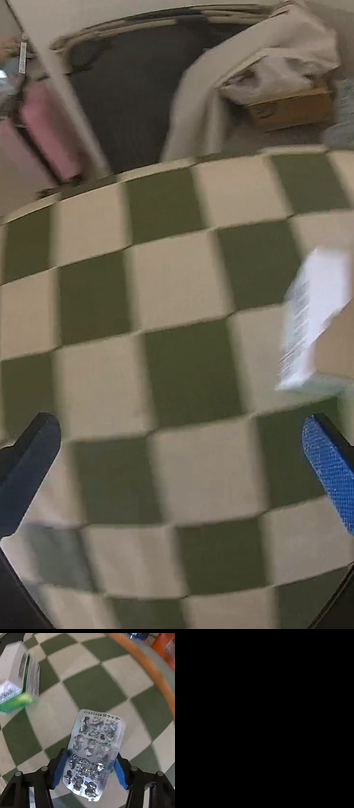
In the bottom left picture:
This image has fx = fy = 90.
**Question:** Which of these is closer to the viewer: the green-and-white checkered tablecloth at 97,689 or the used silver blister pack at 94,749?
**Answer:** used silver blister pack

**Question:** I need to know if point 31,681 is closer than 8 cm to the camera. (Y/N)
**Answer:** N

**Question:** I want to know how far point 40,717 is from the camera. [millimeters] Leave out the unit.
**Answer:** 127

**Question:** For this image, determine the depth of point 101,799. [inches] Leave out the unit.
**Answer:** 4.3

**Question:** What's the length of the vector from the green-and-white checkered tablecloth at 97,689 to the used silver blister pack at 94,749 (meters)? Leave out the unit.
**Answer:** 0.083

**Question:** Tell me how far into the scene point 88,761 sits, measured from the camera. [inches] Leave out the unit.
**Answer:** 4.0

